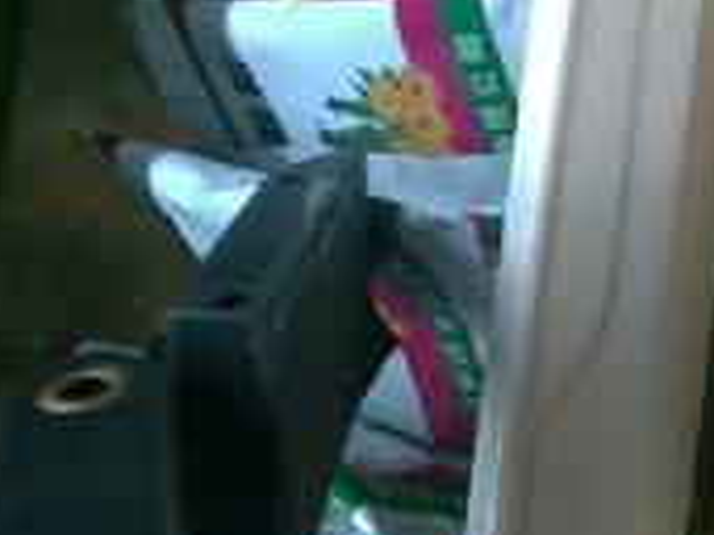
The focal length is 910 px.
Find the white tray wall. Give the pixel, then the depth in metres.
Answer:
[615,10], 0.091 metres

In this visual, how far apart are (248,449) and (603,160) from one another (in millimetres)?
41

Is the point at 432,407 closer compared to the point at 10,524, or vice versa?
the point at 10,524

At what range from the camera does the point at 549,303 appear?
0.266 feet

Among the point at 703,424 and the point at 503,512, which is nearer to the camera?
the point at 503,512

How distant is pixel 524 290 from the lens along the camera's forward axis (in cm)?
8.0

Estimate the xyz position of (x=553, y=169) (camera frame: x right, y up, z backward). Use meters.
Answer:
(0.018, 0.009, -0.081)

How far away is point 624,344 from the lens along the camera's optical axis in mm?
86

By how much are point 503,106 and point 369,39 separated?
22 mm

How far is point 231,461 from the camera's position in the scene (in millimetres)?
78

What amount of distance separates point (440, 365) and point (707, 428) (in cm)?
6.5

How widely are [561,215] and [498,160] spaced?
0.087ft

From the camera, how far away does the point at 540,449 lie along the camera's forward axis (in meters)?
0.083

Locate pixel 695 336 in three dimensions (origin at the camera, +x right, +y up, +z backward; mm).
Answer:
(52, -11, -135)

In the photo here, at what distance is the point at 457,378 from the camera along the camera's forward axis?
0.388ft

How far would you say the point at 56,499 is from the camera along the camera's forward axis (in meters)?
0.062

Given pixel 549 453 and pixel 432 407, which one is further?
pixel 432 407

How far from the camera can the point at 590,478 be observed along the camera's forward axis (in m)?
0.088

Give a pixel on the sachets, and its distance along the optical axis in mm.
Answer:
[365, 73], 128 mm
